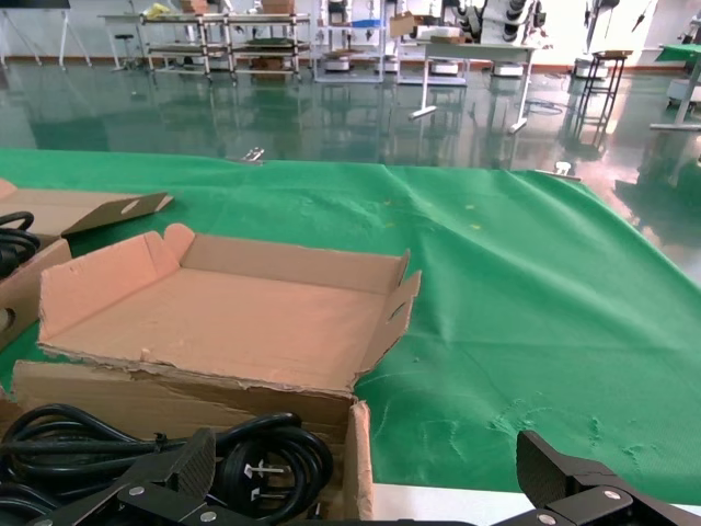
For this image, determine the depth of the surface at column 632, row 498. Estimated at 0.10 m.
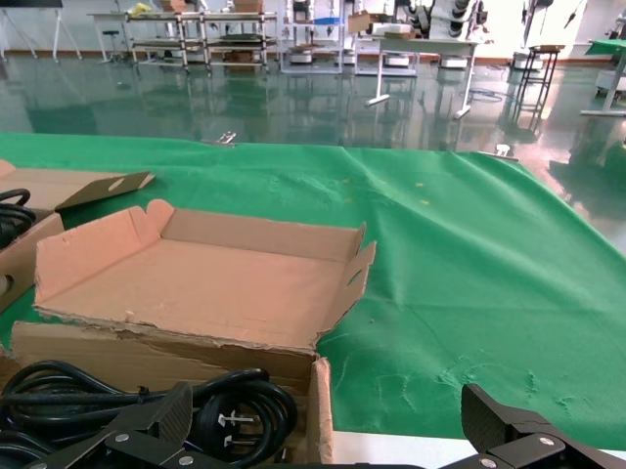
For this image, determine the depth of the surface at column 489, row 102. Estimated at 3.58 m.
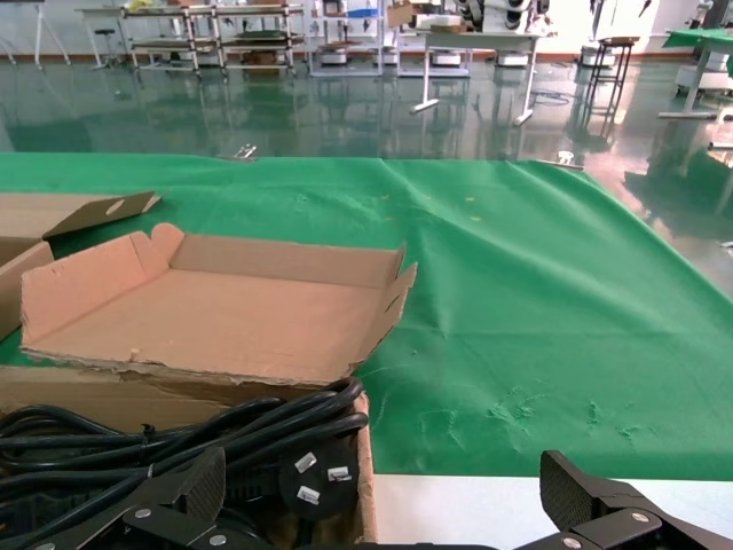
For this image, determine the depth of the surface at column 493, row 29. Estimated at 2.75 m.
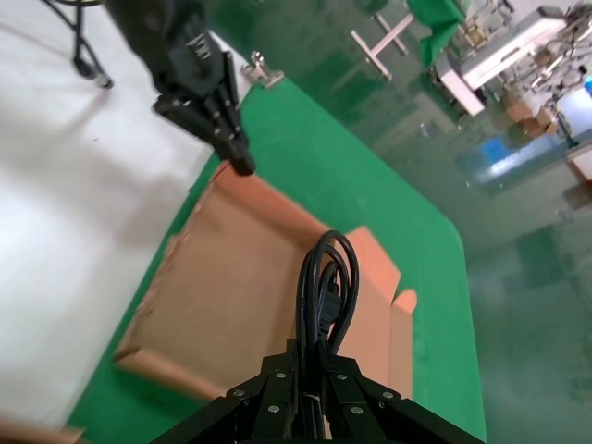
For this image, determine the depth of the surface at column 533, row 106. Estimated at 4.56 m.
